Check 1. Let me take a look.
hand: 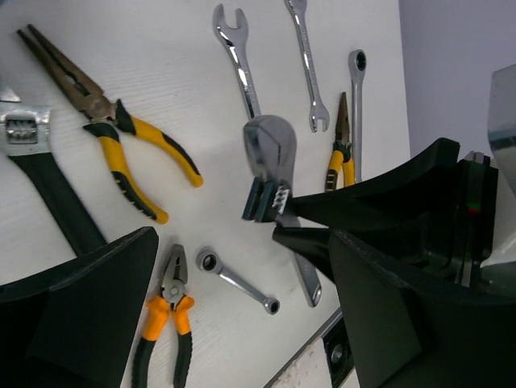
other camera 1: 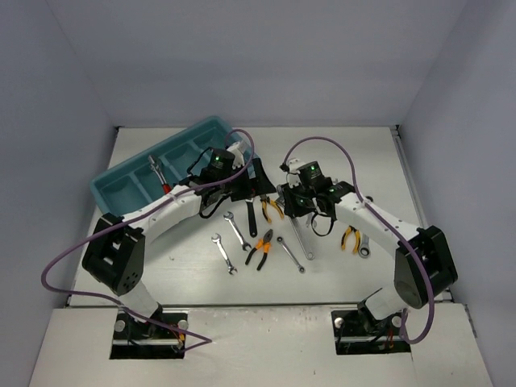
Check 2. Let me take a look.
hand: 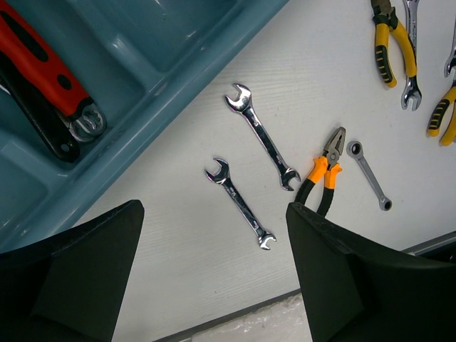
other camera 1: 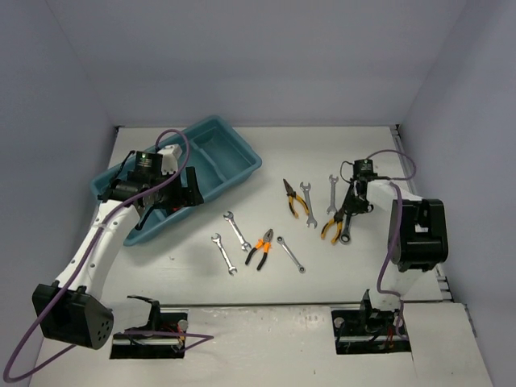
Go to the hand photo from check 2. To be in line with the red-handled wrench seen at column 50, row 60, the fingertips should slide 14.2cm to the left.
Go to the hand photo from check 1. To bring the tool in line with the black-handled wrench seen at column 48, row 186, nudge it left.
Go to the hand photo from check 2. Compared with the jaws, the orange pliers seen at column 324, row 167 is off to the right.
